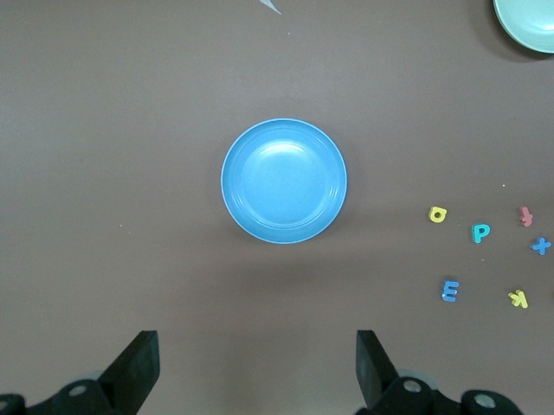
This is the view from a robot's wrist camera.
Estimate the camera's range to the spot at (215, 288).
(A) 0.177 m
(B) 0.322 m
(C) 0.586 m
=> (C) 0.586 m
Estimate the camera's range to the spot at (164, 309).
(A) 0.595 m
(B) 0.333 m
=> (A) 0.595 m
Estimate the camera's range to the spot at (352, 241).
(A) 1.177 m
(B) 2.442 m
(C) 0.273 m
(D) 0.567 m
=> (D) 0.567 m
Estimate the camera's range to the spot at (132, 75).
(A) 0.526 m
(B) 0.303 m
=> (A) 0.526 m
Estimate the camera's range to the spot at (7, 226).
(A) 2.368 m
(B) 0.574 m
(C) 1.165 m
=> (B) 0.574 m
Estimate the camera's range to the spot at (89, 354).
(A) 0.614 m
(B) 0.142 m
(C) 0.295 m
=> (A) 0.614 m
Does the spot at (87, 126) sit beyond the 1 m mark from the camera?
(A) No
(B) Yes
=> (A) No
